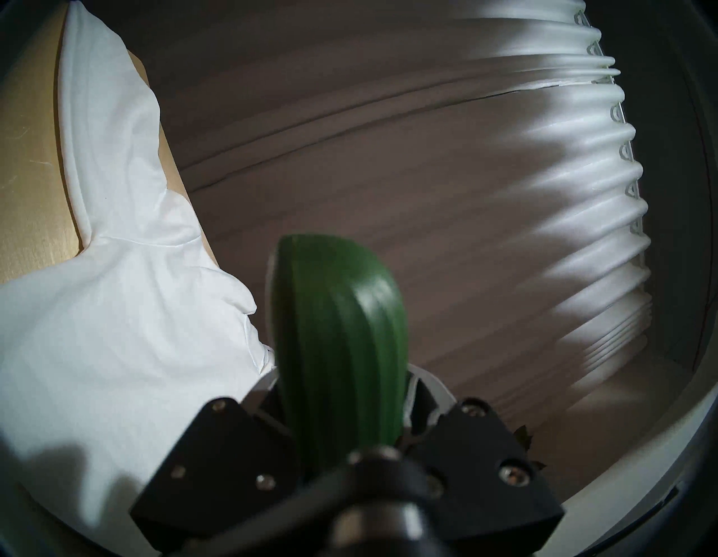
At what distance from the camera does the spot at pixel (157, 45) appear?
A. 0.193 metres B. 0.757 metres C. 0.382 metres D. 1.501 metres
B
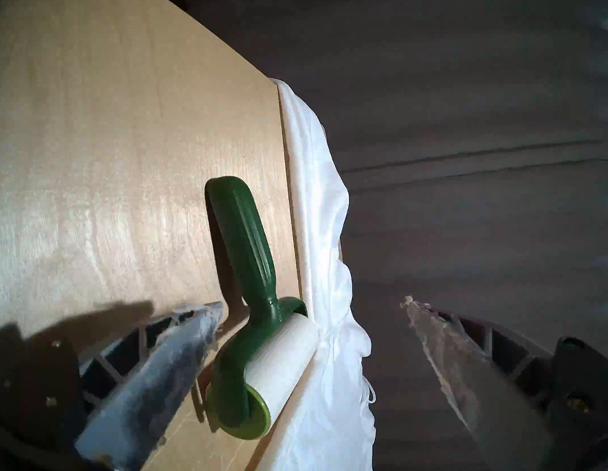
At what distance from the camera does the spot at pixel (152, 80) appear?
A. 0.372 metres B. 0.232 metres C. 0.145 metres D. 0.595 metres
C
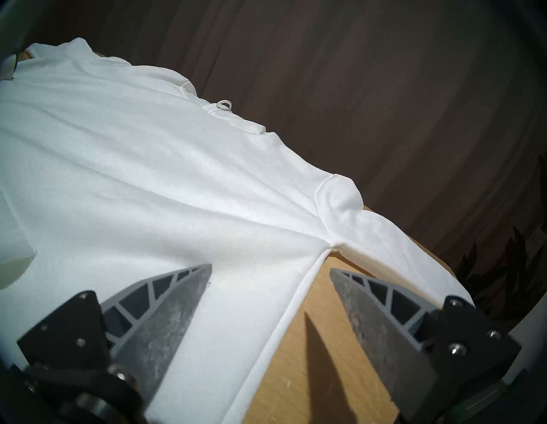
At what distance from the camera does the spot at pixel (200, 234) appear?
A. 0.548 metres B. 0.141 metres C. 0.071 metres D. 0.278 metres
B
